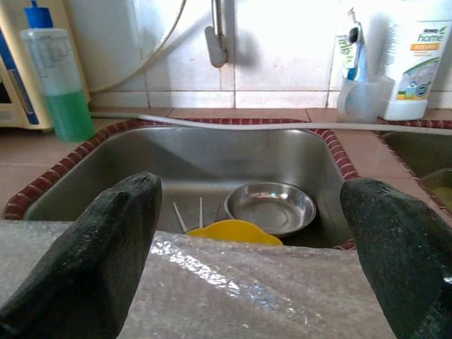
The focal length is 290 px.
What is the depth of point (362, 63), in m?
0.46
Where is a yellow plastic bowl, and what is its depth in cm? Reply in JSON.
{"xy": [239, 231], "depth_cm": 44.3}
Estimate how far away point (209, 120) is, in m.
0.57
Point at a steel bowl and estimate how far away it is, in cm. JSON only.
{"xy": [278, 207], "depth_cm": 55.5}
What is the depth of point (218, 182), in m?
0.61
